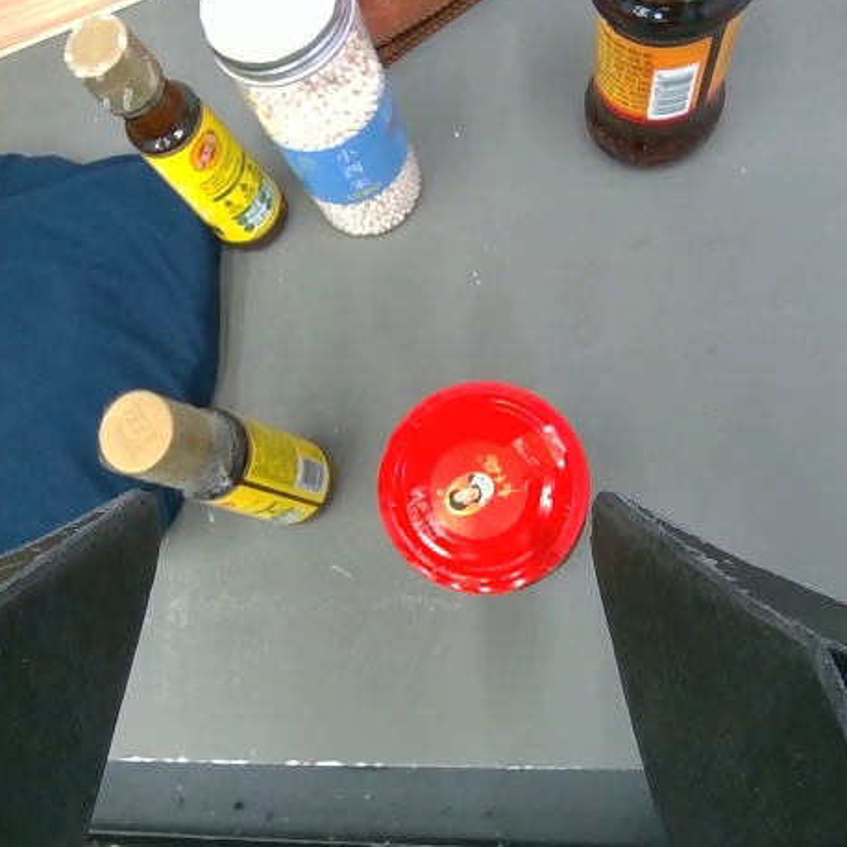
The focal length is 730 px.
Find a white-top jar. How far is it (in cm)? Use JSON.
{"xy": [283, 19], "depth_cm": 26.3}
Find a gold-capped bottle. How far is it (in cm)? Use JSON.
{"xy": [172, 126], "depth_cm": 31.3}
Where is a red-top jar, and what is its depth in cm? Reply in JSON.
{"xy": [670, 23], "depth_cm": 26.8}
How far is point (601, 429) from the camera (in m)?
0.350
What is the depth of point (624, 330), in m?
0.358
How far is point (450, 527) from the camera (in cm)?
22.3
